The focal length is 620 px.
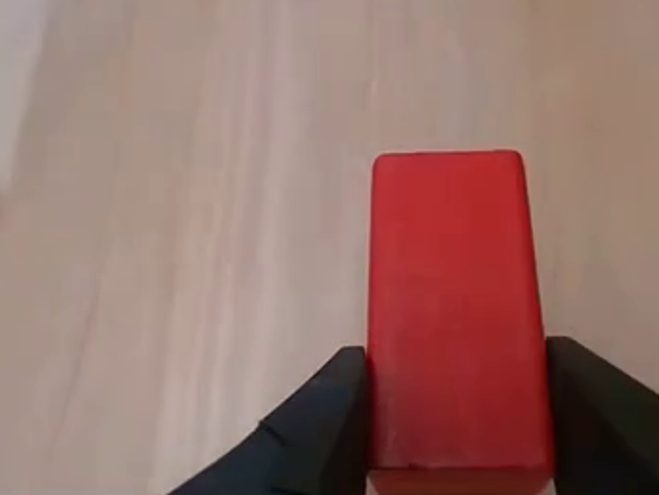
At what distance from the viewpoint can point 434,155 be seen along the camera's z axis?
4.39 inches

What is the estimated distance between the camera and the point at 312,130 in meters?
0.169

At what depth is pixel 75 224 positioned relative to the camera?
163mm

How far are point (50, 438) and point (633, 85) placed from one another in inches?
6.87

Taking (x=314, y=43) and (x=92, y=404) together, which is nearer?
(x=92, y=404)

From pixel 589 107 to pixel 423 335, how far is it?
0.105 metres

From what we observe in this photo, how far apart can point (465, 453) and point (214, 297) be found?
0.084 metres

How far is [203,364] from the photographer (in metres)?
0.148

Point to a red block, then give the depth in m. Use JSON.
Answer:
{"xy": [457, 318], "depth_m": 0.096}

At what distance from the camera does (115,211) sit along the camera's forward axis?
0.536ft

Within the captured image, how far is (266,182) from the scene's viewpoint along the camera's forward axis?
0.164 meters

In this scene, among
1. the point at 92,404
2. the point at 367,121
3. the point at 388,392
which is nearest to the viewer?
the point at 388,392

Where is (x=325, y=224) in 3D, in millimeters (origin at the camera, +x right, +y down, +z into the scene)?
(-1, -6, 159)

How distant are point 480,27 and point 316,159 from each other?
0.063 meters

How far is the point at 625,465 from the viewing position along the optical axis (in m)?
0.064

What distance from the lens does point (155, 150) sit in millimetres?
169

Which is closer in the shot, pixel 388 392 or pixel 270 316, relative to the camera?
pixel 388 392

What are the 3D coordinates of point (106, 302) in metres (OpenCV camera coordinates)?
(-0.054, 0.014, 0.154)
